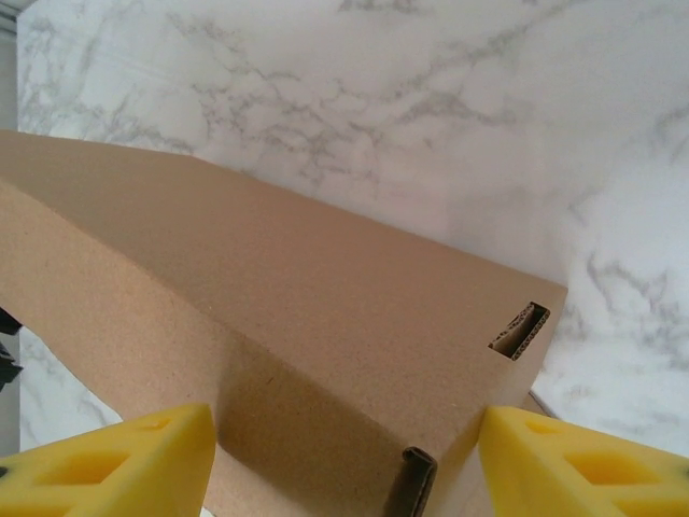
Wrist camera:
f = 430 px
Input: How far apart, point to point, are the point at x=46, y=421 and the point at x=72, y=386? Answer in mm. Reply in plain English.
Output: Straight-line distance, the point at x=46, y=421 to the point at x=72, y=386: 95 mm.
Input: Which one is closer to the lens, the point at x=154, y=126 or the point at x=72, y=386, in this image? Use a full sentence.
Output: Of the two, the point at x=154, y=126 and the point at x=72, y=386, the one nearest the camera is the point at x=154, y=126.
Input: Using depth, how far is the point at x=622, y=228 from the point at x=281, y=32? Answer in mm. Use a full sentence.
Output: A string stretched from the point at x=622, y=228 to the point at x=281, y=32 would measure 251 mm.
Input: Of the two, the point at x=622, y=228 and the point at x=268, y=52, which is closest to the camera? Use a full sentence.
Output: Measured from the camera, the closer of the point at x=622, y=228 and the point at x=268, y=52 is the point at x=622, y=228.
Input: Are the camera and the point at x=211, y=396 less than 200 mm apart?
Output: Yep.
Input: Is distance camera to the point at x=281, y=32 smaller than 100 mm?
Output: Nope.
